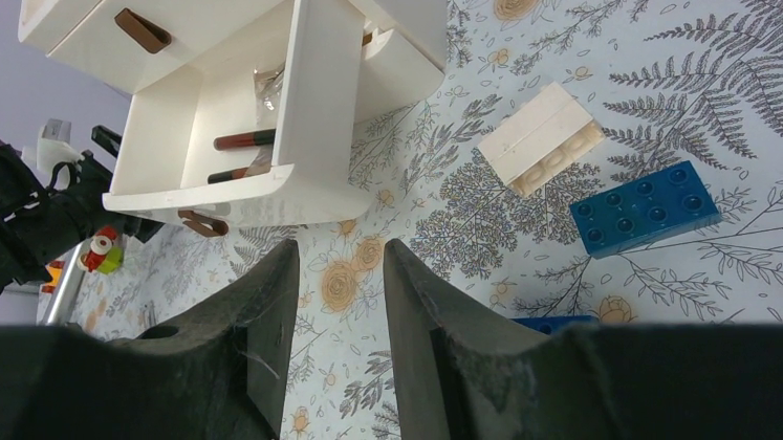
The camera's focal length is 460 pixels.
* **breadth of the blue brick at (654, 209):** 3.3 cm
* **distance from camera to the blue brick at (654, 209):** 23.8 cm
